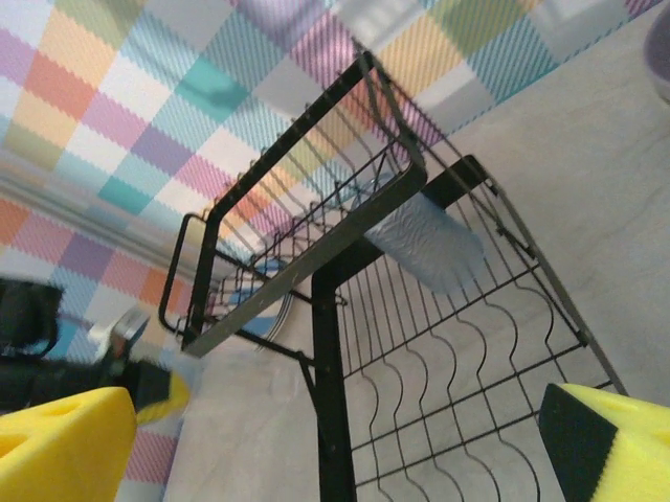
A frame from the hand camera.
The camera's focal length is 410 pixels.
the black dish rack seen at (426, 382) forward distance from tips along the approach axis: 0.272m.
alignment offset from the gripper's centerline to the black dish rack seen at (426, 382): Right 0.102m, down 0.253m.
